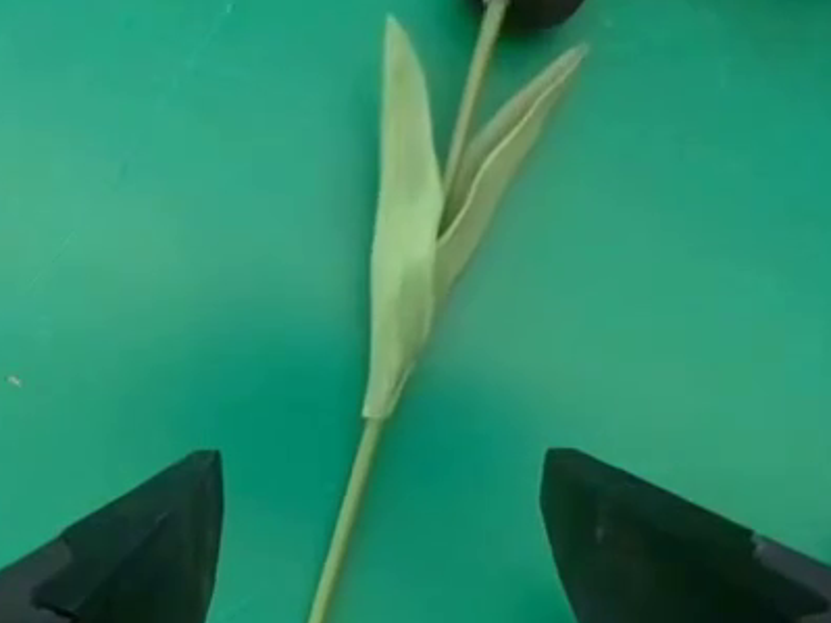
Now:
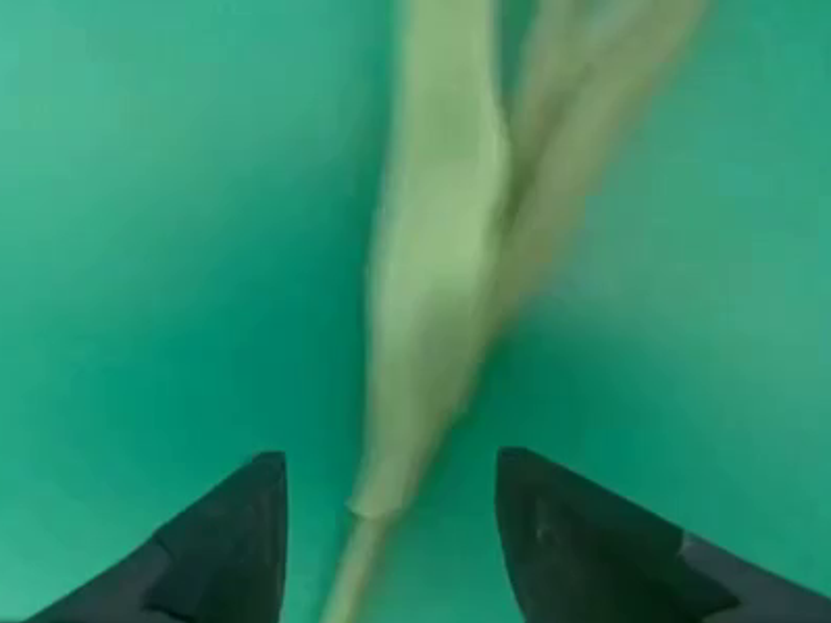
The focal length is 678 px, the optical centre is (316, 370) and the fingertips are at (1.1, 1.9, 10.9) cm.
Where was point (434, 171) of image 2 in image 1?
[402, 197]
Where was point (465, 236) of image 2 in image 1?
[424, 234]
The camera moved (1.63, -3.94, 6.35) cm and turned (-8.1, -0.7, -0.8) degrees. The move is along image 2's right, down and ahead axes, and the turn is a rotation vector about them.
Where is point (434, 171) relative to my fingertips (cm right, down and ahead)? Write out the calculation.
In image 1: (402, 197)
Lens distortion: small
With the camera's turn undone = (402, 197) rotated by (8.1, 0.7, 0.8) degrees = (418, 91)
Disparity in y = 91 - 171 = -80 px
Pixels from centre = 91 - 370 = -279 px
Depth = (focal length × move down - pixels from centre × move ahead) / disparity = (678 × (-3.94) - (-279) × 6.35) / (-80) = (-2671.32 - (-1771.65)) / (-80) = -899.67 / (-80) = 11.2 cm
Right of the camera = (x - centre x) × depth / focal length = (434 - 316) × 11.2 / 678 = 1.9 cm
Down from the camera = (y - centre y) × depth / focal length = (171 - 370) × 11.2 / 678 = -3.3 cm
From the fingertips = (right, down, depth) - fingertips = (1.9, -3.3, 11.2) - (1.1, 1.9, 10.9) = (0.8, -5.2, 0.3) cm
Between the fingers? no
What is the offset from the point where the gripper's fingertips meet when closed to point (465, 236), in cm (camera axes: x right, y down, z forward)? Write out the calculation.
In image 1: (424, 234)
Lens distortion: small
With the camera's turn undone = (424, 234) rotated by (8.1, 0.7, 0.8) degrees = (440, 132)
Disparity in y = 132 - 236 = -104 px
Pixels from centre = 132 - 370 = -238 px
Depth = (focal length × move down - pixels from centre × move ahead) / disparity = (678 × (-3.94) - (-238) × 6.35) / (-104) = (-2671.32 - (-1511.3)) / (-104) = -1160.02 / (-104) = 11.2 cm
Right of the camera = (x - centre x) × depth / focal length = (465 - 316) × 11.2 / 678 = 2.5 cm
Down from the camera = (y - centre y) × depth / focal length = (236 - 370) × 11.2 / 678 = -2.2 cm
From the fingertips = (right, down, depth) - fingertips = (2.5, -2.2, 11.2) - (1.1, 1.9, 10.9) = (1.4, -4.1, 0.3) cm
Between the fingers? no
